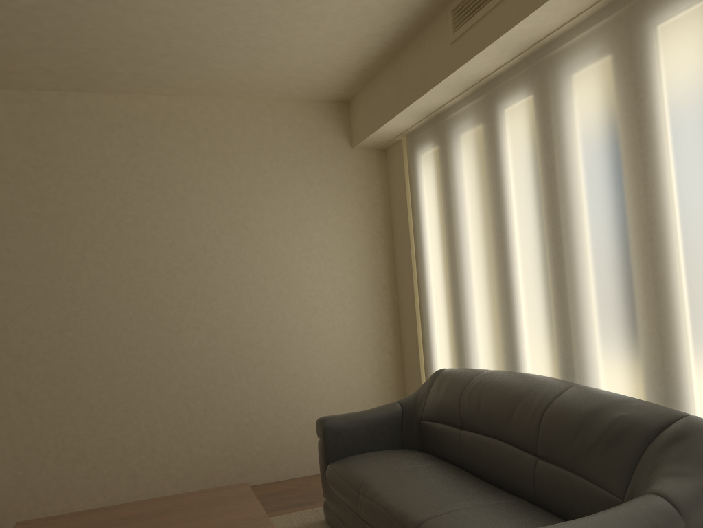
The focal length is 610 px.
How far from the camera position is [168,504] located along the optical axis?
112 inches

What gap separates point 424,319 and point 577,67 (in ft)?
7.35

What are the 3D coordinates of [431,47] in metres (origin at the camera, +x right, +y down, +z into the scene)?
(0.48, -1.31, 3.68)

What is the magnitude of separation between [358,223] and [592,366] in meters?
2.55

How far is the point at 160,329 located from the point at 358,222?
1779 mm

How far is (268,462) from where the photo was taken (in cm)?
468

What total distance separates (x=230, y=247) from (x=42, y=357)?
4.96ft

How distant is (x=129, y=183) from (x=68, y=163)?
429 millimetres

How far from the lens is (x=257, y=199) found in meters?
4.80

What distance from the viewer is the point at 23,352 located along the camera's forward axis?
13.7ft

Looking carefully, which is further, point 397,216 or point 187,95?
point 397,216

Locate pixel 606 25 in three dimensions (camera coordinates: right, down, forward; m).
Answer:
(1.14, -1.06, 2.72)

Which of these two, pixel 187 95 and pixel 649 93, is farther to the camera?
pixel 187 95

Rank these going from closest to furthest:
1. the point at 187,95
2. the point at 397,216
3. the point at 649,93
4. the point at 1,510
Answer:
the point at 649,93
the point at 1,510
the point at 187,95
the point at 397,216

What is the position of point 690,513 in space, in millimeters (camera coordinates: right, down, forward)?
(1055, 774, 1893)

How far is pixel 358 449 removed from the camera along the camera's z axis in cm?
373

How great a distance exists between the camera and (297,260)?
487cm

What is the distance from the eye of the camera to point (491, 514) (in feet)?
8.02

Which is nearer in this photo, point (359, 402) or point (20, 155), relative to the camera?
point (20, 155)

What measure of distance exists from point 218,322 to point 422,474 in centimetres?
219

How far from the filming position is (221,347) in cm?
463

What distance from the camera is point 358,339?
4996mm

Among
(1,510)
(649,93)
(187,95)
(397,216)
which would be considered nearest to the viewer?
(649,93)
